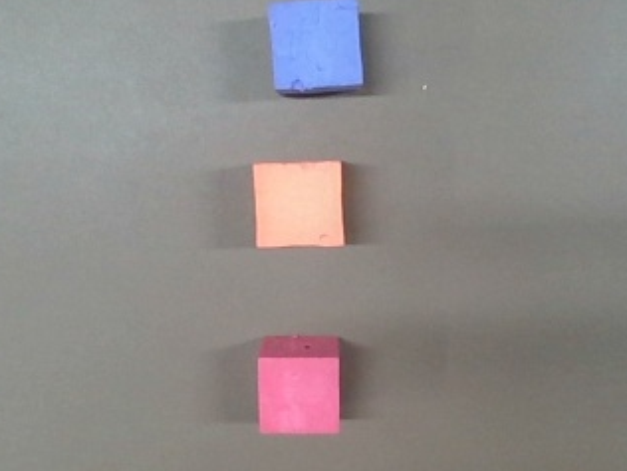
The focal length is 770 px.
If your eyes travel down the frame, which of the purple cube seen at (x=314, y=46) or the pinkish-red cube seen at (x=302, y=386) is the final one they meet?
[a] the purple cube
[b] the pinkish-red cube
[b]
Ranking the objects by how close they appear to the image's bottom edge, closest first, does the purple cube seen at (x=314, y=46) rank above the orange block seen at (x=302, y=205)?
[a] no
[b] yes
[a]
